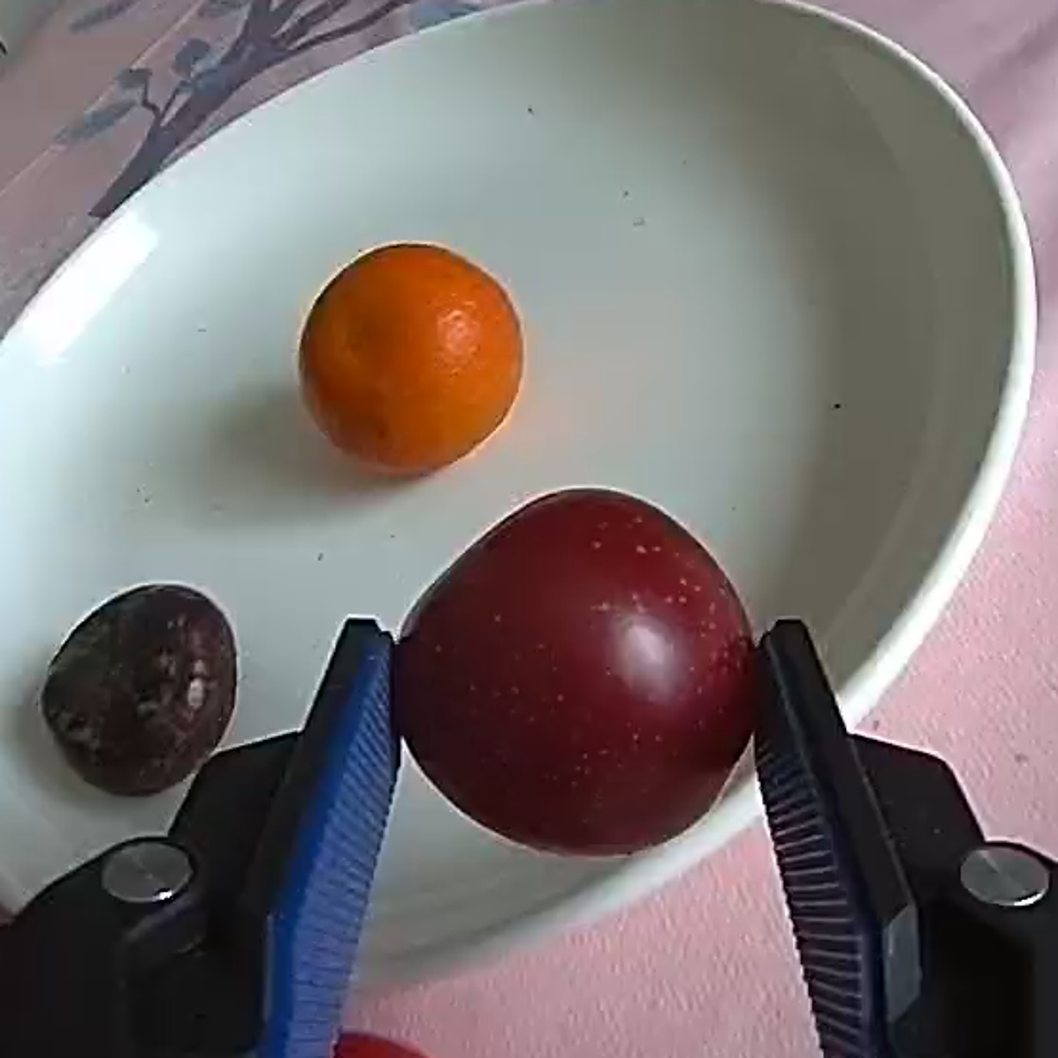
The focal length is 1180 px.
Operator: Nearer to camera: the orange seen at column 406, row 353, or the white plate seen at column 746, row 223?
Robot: The orange.
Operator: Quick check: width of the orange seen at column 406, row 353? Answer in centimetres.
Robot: About 4.4 cm.
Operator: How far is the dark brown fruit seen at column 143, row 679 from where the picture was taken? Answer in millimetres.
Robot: About 199 mm.
